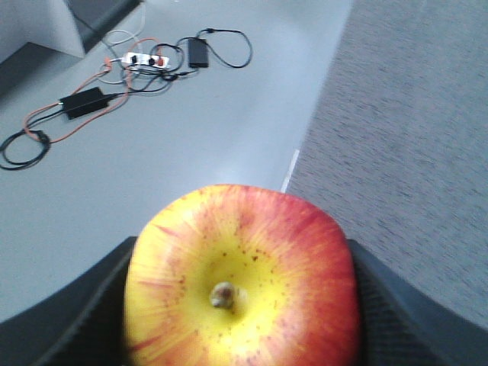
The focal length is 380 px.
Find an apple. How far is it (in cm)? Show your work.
Position in the image: (241, 278)
Edges: (127, 275), (354, 275)
Size in pixels = 354 - 127 = 227 px
True size: about 5.7 cm
Depth = focal length * true size / size in pixels = 380 * 5.7 / 227 = 9.5 cm
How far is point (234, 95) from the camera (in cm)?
178.1
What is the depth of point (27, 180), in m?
1.395
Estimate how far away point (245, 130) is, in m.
1.646
